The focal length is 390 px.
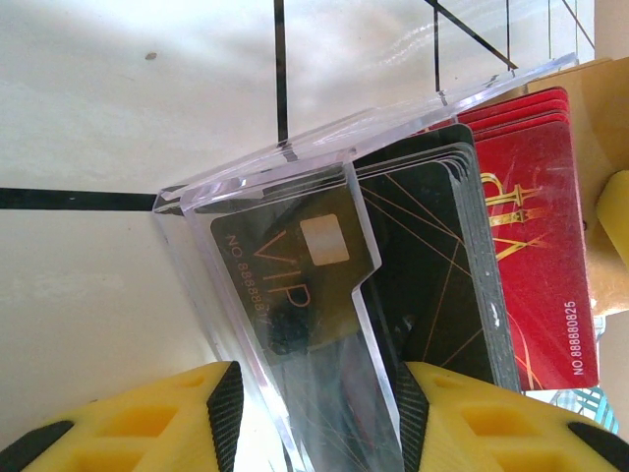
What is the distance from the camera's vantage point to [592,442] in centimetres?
5.7

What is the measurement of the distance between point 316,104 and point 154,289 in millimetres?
79

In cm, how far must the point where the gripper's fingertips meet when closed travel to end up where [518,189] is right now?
7.4

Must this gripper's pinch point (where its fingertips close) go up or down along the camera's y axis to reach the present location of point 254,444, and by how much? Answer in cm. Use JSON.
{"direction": "down", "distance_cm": 2.5}

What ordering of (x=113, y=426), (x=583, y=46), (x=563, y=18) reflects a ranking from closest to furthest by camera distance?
(x=113, y=426)
(x=563, y=18)
(x=583, y=46)

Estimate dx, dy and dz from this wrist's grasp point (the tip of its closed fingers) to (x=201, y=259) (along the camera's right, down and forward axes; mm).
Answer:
(-30, -29, 6)

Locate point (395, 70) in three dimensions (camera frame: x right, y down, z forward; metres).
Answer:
(0.035, -0.071, 0.163)

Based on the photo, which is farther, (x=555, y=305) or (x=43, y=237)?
(x=555, y=305)

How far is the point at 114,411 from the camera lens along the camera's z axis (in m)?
0.067

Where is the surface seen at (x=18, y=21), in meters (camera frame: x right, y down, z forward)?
(-0.056, -0.041, 0.073)

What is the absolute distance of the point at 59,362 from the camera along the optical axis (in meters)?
0.078

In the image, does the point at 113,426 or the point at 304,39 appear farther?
the point at 304,39

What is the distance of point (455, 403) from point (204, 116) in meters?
0.087

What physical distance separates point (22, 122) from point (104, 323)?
0.141 ft

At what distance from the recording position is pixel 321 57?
0.132 m

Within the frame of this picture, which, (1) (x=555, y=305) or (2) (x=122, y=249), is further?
(1) (x=555, y=305)

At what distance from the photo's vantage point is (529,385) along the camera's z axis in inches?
4.72

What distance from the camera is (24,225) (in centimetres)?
7.4

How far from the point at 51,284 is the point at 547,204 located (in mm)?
120

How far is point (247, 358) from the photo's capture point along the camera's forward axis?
10.6cm

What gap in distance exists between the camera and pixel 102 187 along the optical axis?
8.3 cm

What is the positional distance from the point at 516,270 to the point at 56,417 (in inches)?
4.65

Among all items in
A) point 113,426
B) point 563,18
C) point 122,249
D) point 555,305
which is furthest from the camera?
point 563,18

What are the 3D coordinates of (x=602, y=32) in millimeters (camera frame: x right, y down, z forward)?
(385, -272, 511)

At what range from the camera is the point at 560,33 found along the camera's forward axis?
35.3cm

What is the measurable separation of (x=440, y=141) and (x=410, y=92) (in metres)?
0.102

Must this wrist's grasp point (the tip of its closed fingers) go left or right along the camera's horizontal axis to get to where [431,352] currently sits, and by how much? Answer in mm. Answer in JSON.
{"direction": "right", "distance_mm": 25}
